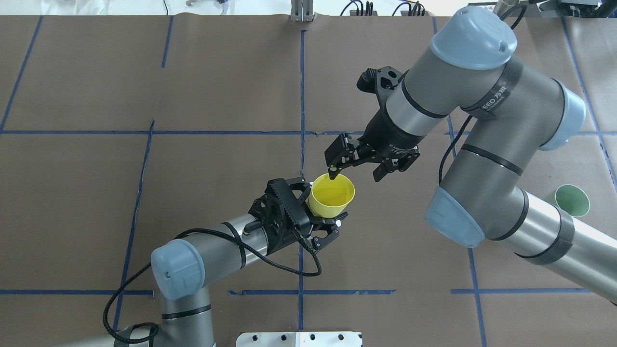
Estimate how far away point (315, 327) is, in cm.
73.1
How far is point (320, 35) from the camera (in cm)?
101.7
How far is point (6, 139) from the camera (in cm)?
88.3
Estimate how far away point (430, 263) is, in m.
0.784
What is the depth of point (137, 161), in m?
0.862
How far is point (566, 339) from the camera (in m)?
0.731
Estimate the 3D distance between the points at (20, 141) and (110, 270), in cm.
44.2
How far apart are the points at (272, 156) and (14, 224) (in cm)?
62.9
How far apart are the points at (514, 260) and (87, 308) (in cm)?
97.0
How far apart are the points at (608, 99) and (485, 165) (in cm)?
86.1
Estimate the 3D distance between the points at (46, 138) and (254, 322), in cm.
72.6
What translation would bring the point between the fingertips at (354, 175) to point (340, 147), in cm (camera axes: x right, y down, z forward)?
-3.3, -4.3, -9.9
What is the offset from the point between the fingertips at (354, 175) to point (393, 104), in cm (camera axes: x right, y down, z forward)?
3.0, -9.6, -16.4
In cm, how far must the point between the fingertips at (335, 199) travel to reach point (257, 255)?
20.3
